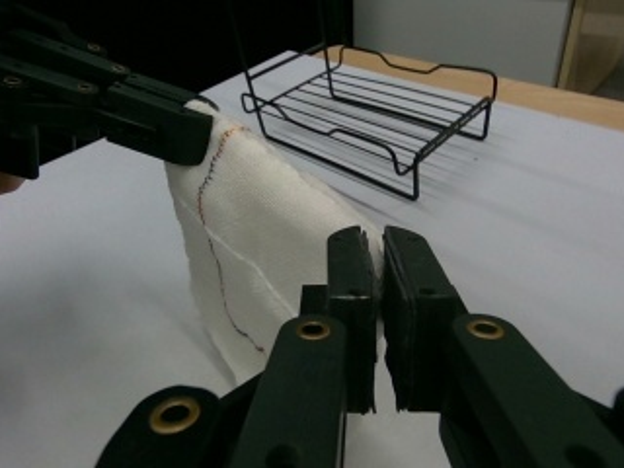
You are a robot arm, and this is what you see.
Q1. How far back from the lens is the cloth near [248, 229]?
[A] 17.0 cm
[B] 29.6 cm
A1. A

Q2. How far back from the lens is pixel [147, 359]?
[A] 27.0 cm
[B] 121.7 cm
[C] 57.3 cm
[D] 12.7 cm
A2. A

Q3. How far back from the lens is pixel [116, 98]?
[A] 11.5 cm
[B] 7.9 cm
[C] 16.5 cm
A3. C

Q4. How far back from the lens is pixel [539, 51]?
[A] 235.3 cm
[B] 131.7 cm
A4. B

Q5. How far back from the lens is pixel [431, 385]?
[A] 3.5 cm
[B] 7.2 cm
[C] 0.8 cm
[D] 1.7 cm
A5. B

